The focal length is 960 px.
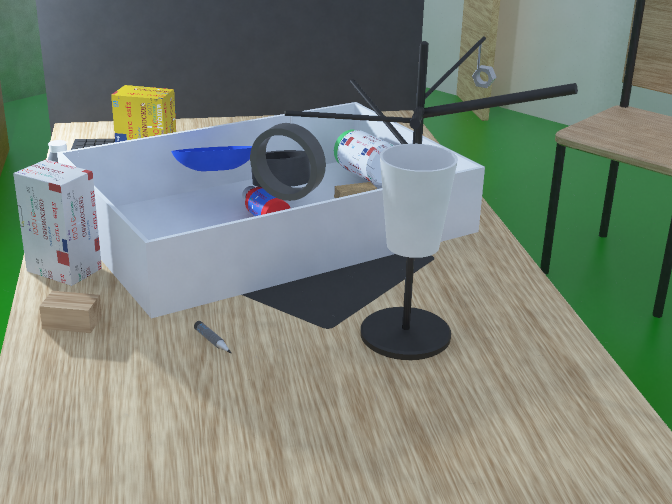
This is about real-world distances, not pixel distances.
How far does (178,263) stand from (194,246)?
3.3 cm

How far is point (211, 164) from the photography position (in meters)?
1.61

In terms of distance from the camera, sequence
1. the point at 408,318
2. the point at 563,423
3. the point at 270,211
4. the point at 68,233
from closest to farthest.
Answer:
the point at 563,423 → the point at 408,318 → the point at 68,233 → the point at 270,211

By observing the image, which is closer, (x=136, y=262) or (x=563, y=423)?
(x=563, y=423)

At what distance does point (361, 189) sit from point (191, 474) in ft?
2.61

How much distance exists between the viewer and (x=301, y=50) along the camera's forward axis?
2.14m

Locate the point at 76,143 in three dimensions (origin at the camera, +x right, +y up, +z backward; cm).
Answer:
(-53.2, 22.2, -196.1)

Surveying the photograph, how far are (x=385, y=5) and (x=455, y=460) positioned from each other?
129.6cm

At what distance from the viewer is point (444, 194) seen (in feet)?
3.49

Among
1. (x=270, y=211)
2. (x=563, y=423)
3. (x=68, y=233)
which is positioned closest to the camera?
(x=563, y=423)

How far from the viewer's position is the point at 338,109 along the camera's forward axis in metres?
1.88

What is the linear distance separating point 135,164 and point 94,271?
280 mm

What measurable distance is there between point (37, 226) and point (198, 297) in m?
0.27

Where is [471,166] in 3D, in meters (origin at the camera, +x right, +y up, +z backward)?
(0.229, 0.145, -1.623)

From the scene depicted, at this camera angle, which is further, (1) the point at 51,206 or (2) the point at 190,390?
(1) the point at 51,206

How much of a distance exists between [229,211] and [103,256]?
271mm

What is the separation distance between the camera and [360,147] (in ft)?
5.77

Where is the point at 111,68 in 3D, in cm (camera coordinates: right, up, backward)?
(-48.8, 39.9, -208.1)

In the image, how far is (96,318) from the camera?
4.424ft

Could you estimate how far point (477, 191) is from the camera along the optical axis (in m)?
1.62

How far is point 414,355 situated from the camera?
50.44 inches

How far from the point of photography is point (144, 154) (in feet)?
5.57
